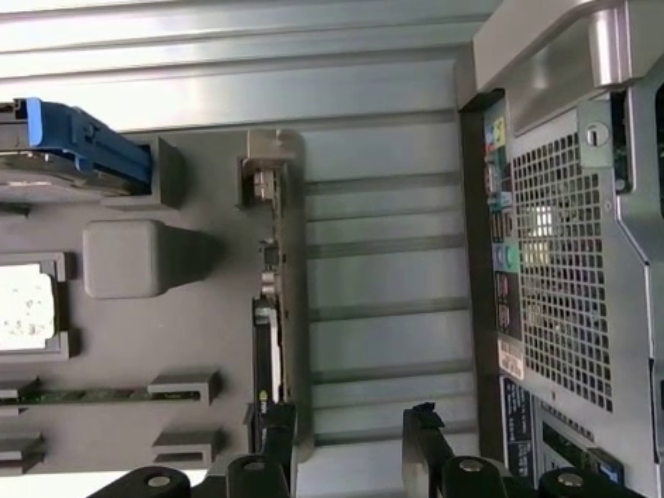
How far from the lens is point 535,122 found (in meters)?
0.264

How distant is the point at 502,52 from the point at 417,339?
17.6 cm

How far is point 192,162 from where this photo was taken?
0.342m

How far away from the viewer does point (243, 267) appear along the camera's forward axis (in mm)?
343

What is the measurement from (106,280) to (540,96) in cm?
20.2

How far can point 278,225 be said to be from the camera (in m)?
0.269

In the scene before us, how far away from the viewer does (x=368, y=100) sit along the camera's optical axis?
34.9 centimetres

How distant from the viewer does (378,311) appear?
35.1cm

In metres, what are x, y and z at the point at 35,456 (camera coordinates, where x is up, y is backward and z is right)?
(-0.126, -0.329, -0.180)

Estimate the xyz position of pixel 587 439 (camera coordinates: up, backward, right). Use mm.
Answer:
(-81, -236, 108)

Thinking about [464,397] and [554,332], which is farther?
[464,397]

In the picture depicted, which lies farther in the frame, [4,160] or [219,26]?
[219,26]

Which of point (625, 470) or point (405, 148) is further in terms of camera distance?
point (405, 148)

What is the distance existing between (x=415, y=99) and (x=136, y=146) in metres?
0.171

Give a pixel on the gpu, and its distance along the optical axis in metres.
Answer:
(269, 320), 0.268 metres

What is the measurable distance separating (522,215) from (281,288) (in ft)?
0.424

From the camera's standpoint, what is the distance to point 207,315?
342 millimetres

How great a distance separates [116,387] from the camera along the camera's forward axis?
0.339 m
